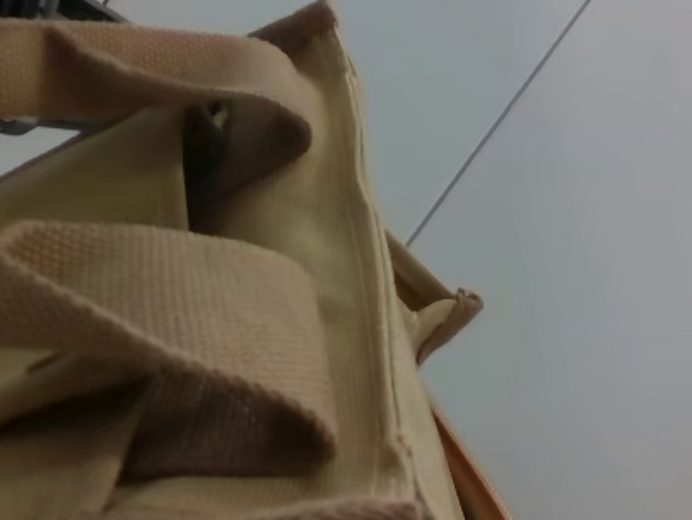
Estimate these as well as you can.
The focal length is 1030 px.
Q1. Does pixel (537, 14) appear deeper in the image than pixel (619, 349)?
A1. Yes.

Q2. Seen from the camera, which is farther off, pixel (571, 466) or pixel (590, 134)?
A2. Pixel (590, 134), I'd say.

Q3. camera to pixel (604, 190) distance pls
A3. Roughly 27.8 inches from the viewpoint.

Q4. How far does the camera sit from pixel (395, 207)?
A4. Pixel (395, 207) sits about 29.3 inches away.

